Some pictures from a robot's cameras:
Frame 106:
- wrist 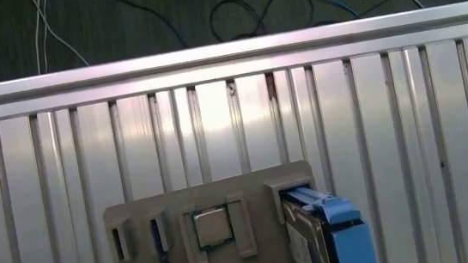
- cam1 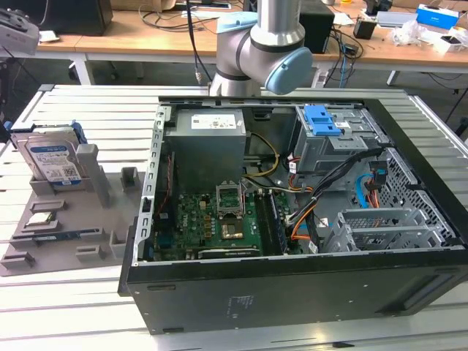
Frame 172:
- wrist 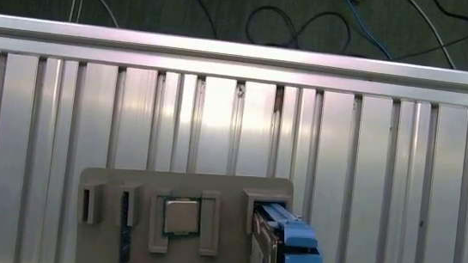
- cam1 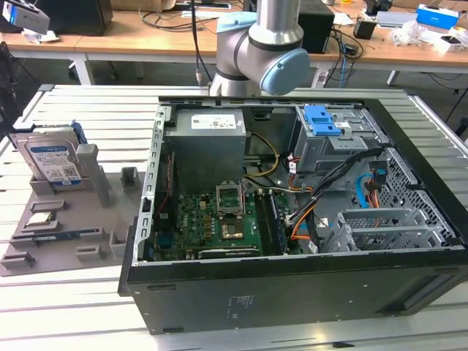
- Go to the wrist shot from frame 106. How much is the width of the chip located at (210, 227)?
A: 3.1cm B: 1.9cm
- A
